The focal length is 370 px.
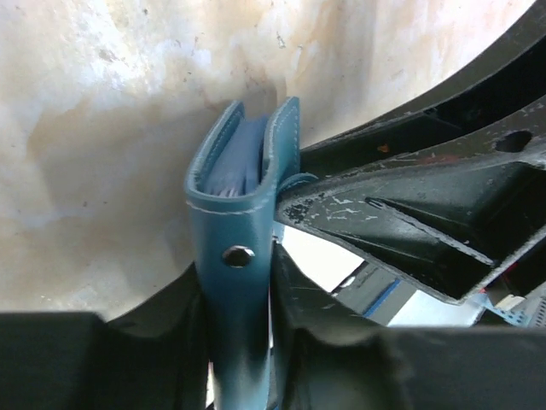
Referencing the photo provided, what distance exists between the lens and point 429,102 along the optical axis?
0.148 metres

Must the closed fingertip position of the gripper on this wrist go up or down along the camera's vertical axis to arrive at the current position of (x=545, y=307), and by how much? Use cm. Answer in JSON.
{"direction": "down", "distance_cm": 17.5}

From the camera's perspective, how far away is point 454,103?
0.143 metres

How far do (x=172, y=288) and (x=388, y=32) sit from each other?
0.167 meters

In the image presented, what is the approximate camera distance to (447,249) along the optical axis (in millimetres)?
150

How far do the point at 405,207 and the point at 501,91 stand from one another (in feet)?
0.184

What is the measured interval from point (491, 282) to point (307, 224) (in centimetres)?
7.4

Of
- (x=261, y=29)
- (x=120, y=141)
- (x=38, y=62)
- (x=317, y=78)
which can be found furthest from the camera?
(x=317, y=78)

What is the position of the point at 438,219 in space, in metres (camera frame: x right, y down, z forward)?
(0.060, 0.005, 0.139)

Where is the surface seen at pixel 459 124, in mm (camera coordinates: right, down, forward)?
(72, -31, 148)

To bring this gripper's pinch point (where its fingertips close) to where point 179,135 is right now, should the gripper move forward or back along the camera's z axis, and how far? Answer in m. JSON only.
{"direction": "back", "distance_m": 0.024}

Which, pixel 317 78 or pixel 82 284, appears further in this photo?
pixel 317 78

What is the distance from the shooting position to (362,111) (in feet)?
0.664

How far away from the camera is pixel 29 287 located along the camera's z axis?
10.6 cm

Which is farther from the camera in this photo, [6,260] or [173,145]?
[173,145]

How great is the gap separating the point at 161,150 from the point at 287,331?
0.079 m

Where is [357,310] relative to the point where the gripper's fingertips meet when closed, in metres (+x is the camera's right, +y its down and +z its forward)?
(0.083, 0.070, 0.169)

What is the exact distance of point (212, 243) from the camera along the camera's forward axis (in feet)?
0.279

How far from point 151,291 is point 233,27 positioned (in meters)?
0.102

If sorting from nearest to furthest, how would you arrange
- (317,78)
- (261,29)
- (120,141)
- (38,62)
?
(38,62), (120,141), (261,29), (317,78)

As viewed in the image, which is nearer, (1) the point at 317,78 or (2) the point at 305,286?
(2) the point at 305,286

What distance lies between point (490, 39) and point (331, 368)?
33.1cm

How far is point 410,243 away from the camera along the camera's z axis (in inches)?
5.85

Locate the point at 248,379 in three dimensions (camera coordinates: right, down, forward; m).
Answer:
(-0.008, 0.053, 0.111)

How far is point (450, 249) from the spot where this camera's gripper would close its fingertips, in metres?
0.081

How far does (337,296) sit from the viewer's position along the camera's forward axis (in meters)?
0.276

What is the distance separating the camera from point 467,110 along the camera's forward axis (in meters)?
0.145
